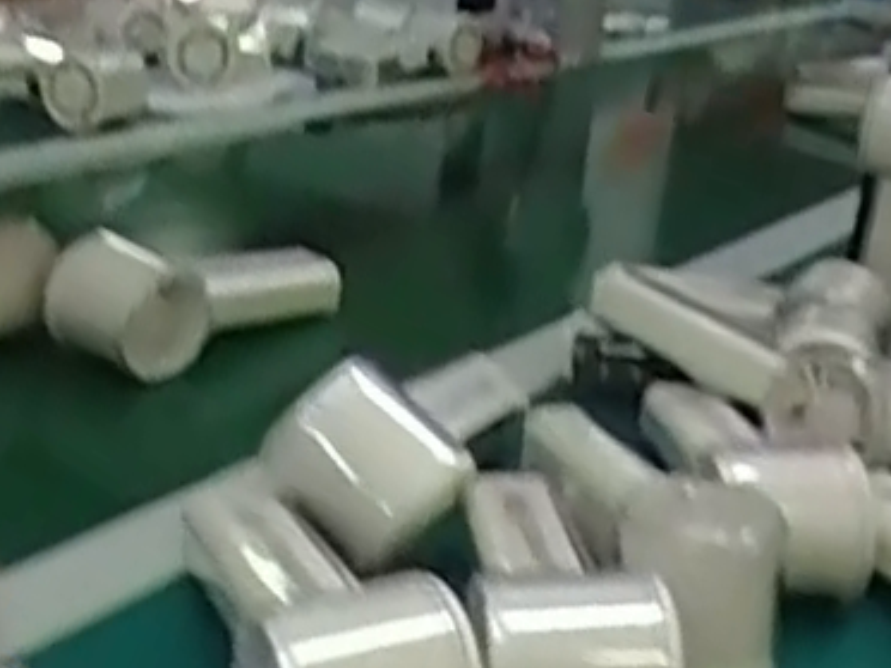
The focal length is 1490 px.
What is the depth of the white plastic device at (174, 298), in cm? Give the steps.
Edge pixels: (46, 283), (336, 311)
True size ≈ 14.6 cm
Size in the image = sqrt((336 - 46)^2 + (311 - 283)^2) = 291 px
Depth = focal length * true size / size in the image = 1490 * 14.6 / 291 = 74.8 cm
